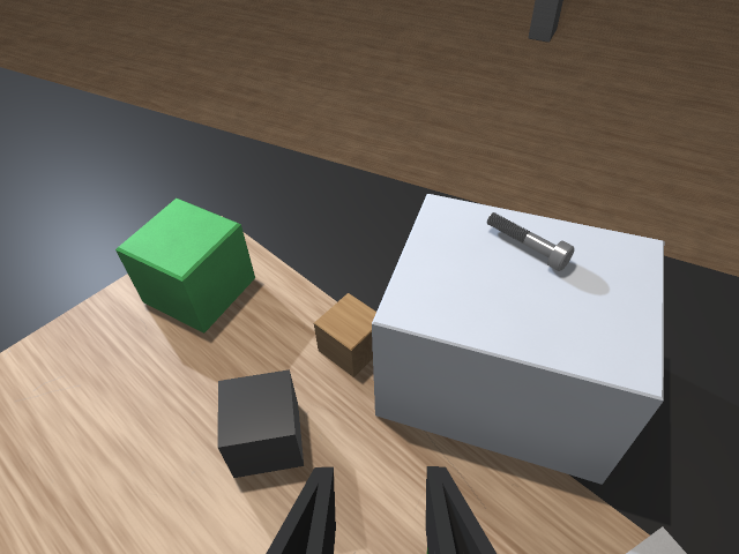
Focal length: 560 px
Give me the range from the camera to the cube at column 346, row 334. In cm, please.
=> ~26.7 centimeters
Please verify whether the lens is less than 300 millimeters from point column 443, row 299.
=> yes
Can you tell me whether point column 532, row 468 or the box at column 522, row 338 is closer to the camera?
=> the box at column 522, row 338
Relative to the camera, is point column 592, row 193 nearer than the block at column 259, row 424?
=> no
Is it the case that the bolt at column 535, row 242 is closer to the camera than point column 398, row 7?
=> yes
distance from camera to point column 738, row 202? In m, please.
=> ~1.636 meters
